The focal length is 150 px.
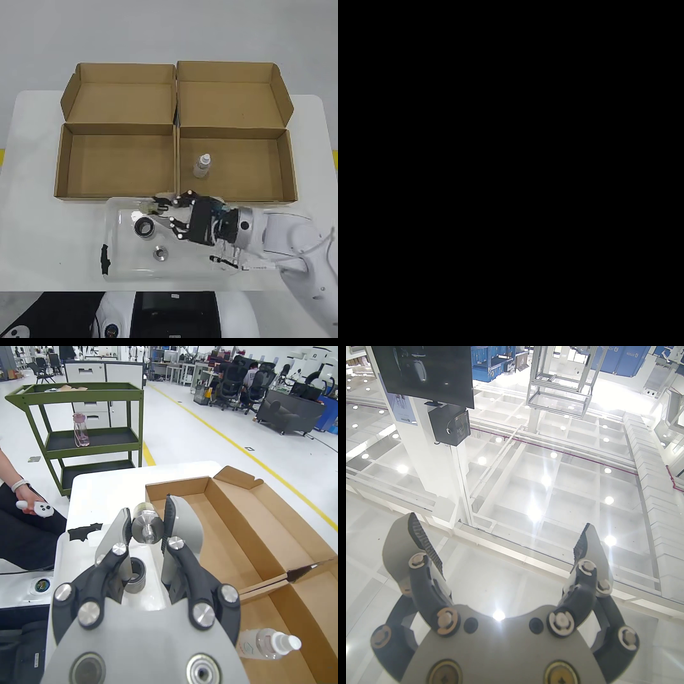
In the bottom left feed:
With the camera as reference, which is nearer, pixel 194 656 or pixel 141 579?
pixel 194 656

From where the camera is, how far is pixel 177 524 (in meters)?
0.105

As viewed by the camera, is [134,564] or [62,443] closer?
[134,564]

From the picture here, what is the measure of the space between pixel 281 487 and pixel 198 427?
167.1cm

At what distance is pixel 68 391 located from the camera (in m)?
0.675

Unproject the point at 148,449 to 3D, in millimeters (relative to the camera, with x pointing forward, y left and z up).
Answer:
(1919, 271, 846)

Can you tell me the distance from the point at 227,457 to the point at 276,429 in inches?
76.14

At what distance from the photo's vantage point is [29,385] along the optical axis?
30.43 inches

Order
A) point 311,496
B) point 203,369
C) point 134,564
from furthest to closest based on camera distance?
point 203,369 → point 311,496 → point 134,564

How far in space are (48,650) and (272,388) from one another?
184.44 inches

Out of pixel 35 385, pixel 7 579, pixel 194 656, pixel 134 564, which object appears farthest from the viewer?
pixel 35 385

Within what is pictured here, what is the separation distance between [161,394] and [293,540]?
4954 mm

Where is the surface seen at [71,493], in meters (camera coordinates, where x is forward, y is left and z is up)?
(0.475, 0.326, 0.072)

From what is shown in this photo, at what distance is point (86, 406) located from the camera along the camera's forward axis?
1.437 m

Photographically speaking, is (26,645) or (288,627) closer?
(288,627)

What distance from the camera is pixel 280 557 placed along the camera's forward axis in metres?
0.334

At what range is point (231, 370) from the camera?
3004mm

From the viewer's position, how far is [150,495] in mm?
462

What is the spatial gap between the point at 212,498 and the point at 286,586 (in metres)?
0.280

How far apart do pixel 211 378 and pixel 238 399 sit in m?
0.818

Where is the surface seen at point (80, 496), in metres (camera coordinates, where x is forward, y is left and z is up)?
(0.470, 0.290, 0.059)

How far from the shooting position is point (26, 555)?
47.8 centimetres

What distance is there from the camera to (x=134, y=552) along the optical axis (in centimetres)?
37.1
